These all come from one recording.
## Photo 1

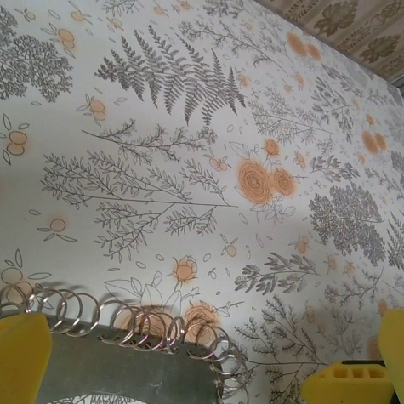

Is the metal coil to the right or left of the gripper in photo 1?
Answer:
Left
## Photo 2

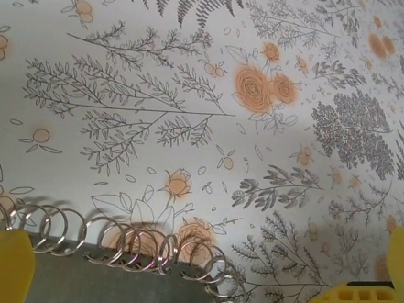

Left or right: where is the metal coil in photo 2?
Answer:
Left
